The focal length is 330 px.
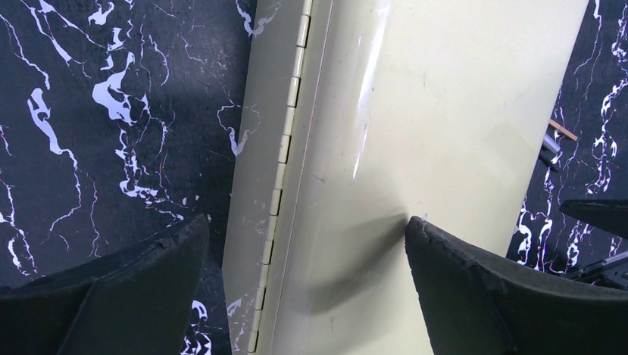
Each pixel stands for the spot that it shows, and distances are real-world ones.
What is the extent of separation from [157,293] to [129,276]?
1.8 cm

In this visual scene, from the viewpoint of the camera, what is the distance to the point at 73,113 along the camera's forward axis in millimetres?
261

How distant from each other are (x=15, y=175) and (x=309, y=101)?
0.273m

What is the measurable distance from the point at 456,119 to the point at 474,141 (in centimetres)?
1.9

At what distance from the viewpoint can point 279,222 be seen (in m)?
0.147

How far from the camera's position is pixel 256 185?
191 mm

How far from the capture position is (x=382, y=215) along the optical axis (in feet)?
0.466

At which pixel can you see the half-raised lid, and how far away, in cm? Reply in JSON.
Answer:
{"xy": [420, 109], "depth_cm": 13.6}

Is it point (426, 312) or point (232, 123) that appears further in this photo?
point (232, 123)

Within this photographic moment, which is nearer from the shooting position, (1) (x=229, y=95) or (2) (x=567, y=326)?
(2) (x=567, y=326)

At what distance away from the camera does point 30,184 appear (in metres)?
0.264

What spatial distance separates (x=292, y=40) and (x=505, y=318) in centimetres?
13.0

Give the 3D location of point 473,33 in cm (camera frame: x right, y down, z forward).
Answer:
(6.8, -6.1, 13.9)

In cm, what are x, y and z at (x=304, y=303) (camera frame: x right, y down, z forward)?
(-0.4, 5.3, 13.8)

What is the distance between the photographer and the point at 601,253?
541 millimetres

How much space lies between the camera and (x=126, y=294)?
0.077 metres

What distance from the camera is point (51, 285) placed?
65 millimetres

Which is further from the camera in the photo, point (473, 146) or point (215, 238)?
point (215, 238)
